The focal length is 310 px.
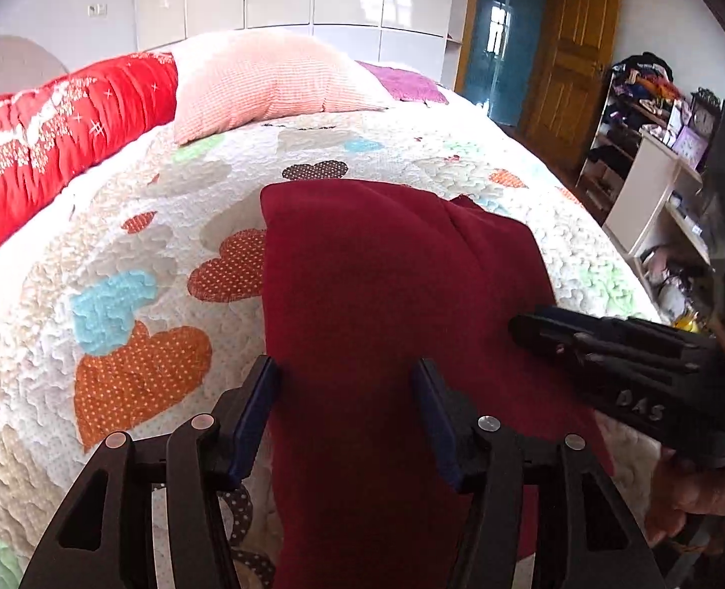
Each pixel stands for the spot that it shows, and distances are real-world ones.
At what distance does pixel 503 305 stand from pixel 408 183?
220 mm

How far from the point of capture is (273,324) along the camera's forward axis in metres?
0.13

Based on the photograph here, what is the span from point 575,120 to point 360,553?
2.84m

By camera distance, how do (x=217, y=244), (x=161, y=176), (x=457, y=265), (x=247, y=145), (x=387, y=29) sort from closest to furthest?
(x=457, y=265) → (x=217, y=244) → (x=161, y=176) → (x=247, y=145) → (x=387, y=29)

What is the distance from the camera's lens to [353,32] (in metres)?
1.42

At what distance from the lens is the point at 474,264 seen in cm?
16.4

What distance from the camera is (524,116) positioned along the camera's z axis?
2439mm

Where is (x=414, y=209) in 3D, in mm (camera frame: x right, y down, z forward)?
(33, -53, 186)

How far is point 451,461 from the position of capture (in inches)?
2.68

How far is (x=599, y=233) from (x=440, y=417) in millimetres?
402

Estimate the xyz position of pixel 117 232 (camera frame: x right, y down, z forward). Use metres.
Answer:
(-0.265, -0.068, 0.252)

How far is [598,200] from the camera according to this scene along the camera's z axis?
5.299ft

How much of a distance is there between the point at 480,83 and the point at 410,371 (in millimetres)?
3274

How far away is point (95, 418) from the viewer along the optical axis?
0.13m

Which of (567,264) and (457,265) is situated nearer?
(457,265)

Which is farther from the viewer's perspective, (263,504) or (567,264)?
(567,264)

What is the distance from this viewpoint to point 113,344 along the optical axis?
167 millimetres

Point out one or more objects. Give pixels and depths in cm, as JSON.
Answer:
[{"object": "quilt", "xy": [147, 263], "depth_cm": 22.4}]
